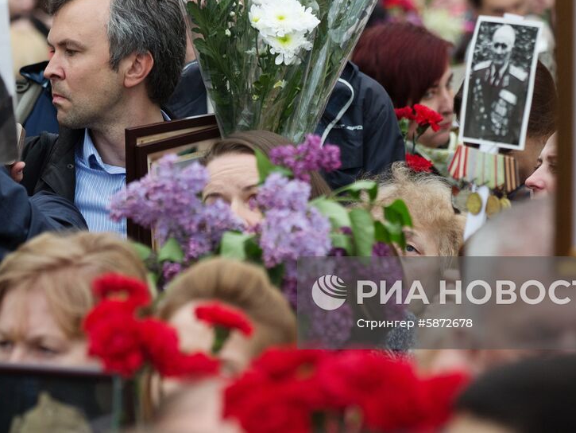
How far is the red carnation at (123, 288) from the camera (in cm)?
570.3
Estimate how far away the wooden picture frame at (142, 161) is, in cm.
766.4
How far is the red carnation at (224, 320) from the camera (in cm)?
553.5
